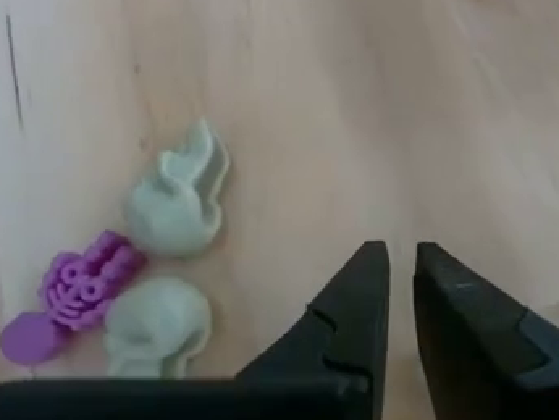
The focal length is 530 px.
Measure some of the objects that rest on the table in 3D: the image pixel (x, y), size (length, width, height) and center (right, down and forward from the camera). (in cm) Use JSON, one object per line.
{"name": "pale green plastic toy", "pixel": [175, 210], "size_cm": [3.2, 2.1, 1.6], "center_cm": [-2.0, -0.3, 13.2]}

